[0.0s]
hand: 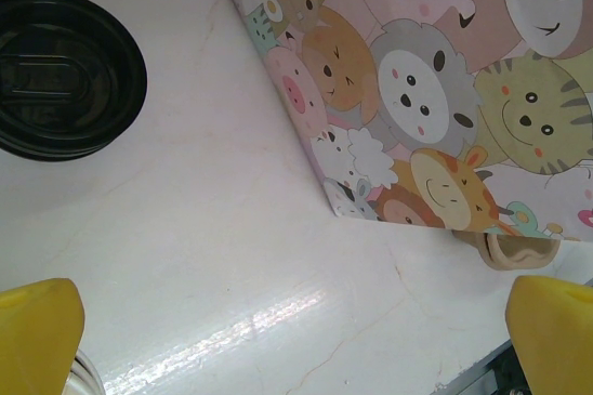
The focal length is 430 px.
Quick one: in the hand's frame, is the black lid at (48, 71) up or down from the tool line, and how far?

Up by 0.6 cm

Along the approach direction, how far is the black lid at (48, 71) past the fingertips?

15.6 cm

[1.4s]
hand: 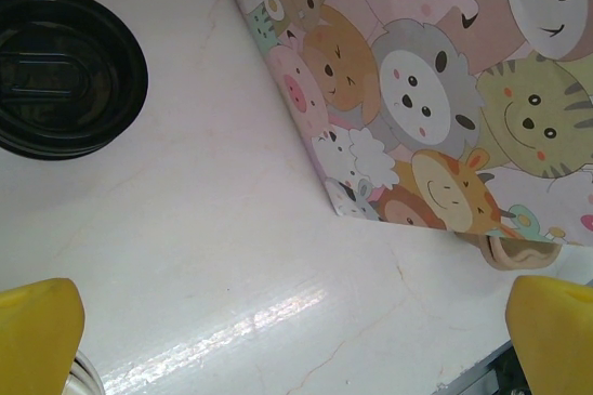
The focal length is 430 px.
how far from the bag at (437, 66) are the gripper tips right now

13.8 cm

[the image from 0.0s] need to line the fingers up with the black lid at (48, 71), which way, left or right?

Left

